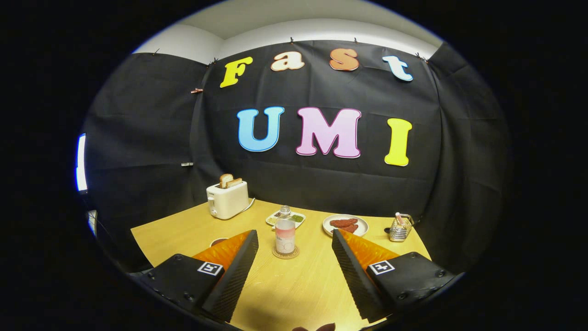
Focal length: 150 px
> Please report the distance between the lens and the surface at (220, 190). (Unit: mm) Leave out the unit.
590
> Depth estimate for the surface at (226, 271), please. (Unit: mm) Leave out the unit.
66
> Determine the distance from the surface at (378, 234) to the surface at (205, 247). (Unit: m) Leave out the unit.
0.668
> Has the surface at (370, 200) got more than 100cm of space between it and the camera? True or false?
false
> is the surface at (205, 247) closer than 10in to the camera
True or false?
false
